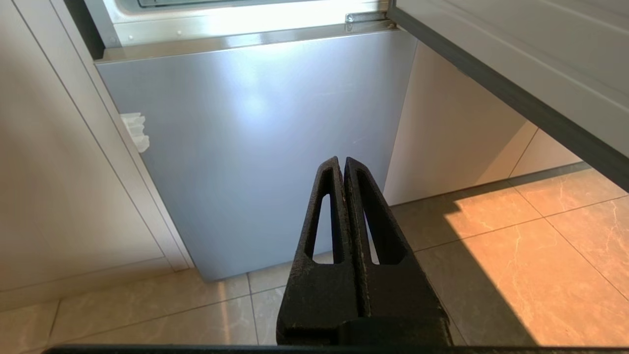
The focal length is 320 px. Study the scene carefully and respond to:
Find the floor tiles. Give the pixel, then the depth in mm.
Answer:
[515, 236], 1211 mm

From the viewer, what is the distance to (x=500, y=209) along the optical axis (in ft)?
4.26

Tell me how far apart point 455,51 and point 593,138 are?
0.750 feet

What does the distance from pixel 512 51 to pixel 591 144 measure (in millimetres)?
143

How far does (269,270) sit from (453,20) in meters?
0.92

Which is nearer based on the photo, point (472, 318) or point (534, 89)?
point (534, 89)

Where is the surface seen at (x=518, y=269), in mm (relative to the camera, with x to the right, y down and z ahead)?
(729, 322, 1119)

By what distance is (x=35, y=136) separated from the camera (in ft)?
2.13

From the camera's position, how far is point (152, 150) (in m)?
0.66

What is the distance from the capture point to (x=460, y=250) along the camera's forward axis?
116.5cm

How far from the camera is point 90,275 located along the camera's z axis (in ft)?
3.21

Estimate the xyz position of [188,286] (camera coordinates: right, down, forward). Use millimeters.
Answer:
(-424, 359, 1056)

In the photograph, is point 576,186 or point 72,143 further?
point 576,186

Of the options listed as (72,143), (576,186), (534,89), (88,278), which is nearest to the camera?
(534,89)

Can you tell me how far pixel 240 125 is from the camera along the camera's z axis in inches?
26.64

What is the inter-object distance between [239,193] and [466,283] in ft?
2.72

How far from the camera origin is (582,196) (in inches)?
53.11

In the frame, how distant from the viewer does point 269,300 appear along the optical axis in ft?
3.39
